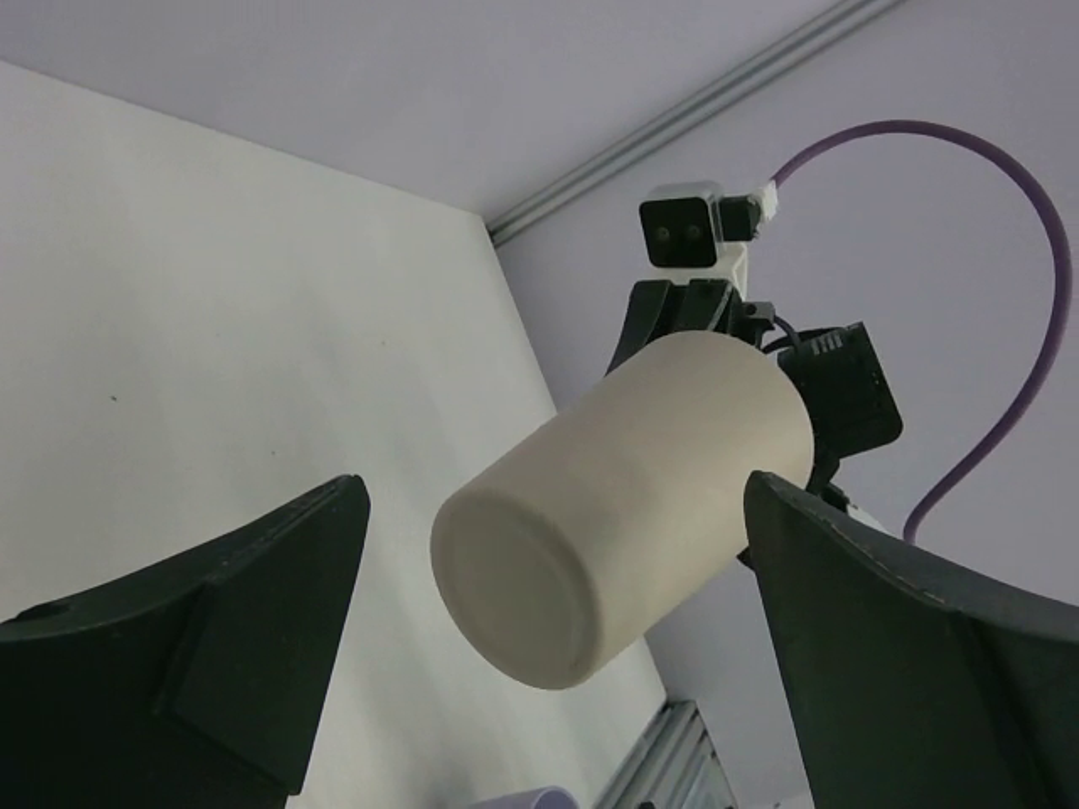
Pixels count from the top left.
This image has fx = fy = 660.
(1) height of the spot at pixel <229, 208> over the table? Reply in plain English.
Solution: The spot at pixel <229, 208> is 0.000 meters above the table.
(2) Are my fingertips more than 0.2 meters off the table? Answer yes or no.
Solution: Yes.
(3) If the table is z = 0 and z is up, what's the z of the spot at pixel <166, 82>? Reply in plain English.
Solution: Relative to the table, the height of the spot at pixel <166, 82> is 0.033 meters.
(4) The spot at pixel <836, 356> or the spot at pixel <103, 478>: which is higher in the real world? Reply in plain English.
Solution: The one that's higher is the spot at pixel <836, 356>.
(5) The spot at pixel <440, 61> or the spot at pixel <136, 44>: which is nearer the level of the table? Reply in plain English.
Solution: The one that's lower is the spot at pixel <136, 44>.
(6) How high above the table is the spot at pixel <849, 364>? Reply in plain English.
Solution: The spot at pixel <849, 364> is 0.384 meters above the table.
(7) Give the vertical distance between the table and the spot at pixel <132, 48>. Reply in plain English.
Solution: Relative to the table, the height of the spot at pixel <132, 48> is 0.051 meters.
